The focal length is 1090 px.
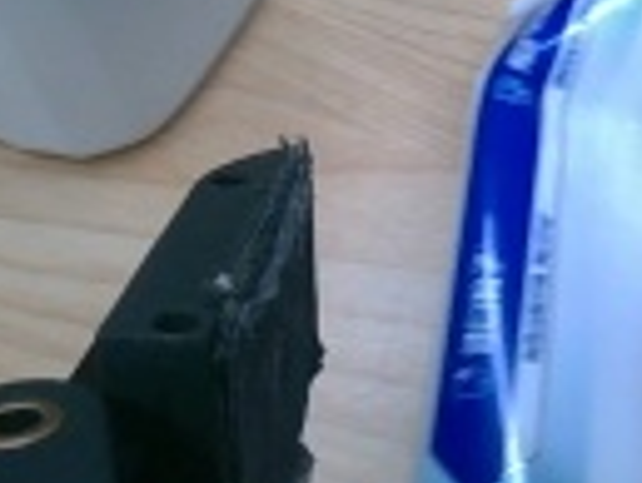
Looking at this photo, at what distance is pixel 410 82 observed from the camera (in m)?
0.211

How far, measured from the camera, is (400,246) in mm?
192

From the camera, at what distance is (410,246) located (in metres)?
0.191

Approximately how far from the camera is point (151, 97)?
0.199 meters

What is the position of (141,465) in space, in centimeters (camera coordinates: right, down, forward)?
(-1.2, 1.5, 7.6)

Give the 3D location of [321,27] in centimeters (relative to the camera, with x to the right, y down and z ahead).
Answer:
(0.1, -4.4, 22.1)

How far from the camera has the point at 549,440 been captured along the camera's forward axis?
0.442 ft

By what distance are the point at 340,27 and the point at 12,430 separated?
0.159m

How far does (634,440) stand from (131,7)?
10.6 centimetres

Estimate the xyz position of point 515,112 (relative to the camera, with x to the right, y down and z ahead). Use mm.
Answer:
(30, -20, 162)

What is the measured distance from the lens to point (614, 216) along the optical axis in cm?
15.3

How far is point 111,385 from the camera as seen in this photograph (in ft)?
0.245

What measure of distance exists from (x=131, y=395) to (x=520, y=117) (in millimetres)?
101

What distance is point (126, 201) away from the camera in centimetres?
20.4

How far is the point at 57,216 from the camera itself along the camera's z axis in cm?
20.4

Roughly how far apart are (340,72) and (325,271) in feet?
0.148
